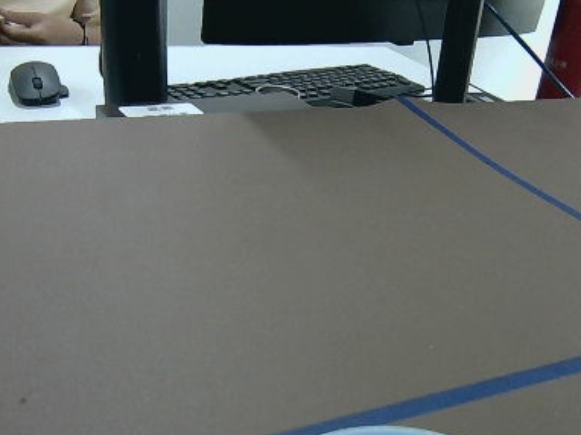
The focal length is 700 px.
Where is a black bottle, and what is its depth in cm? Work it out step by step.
Pixel: (133, 9)
Edge pixels: (101, 20), (167, 18)
Apparent size = √((167 - 101)² + (20 - 18)²) = 66 px
Physical size ≈ 6.8 cm
Depth = focal length × physical size / apparent size = 700 × 6.8 / 66 = 72.1 cm
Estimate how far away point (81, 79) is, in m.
1.012
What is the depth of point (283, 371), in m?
0.318
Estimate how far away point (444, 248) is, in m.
0.443
